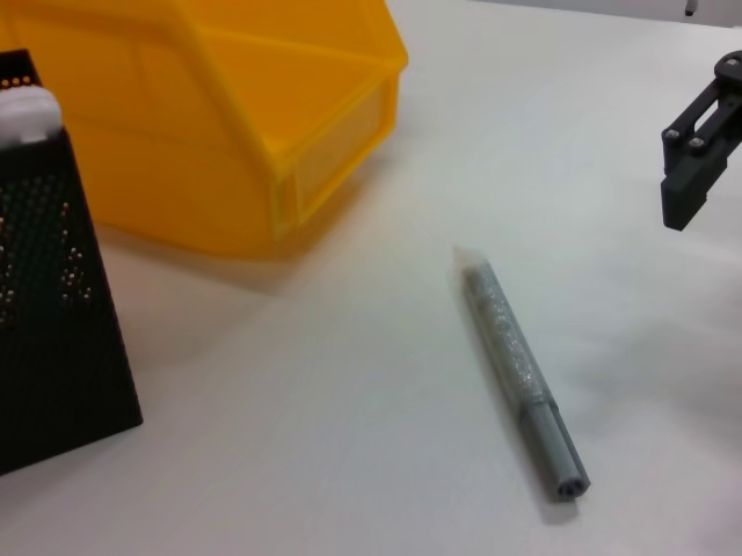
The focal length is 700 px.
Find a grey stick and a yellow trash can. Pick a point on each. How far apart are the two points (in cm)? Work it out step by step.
Grey stick: pixel (522, 379), depth ≈ 25.0 cm
Yellow trash can: pixel (220, 116), depth ≈ 26.6 cm
Gap in the image plane ≈ 14.6 cm
Depth gap = 26.6 − 25.0 = 1.6 cm
Distance = √(gap in the image plane² + depth gap²) = √(14.6² + 1.6²) = 14.7 cm
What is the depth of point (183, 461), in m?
0.235
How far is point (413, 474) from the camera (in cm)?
23.2
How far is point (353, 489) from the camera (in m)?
0.227
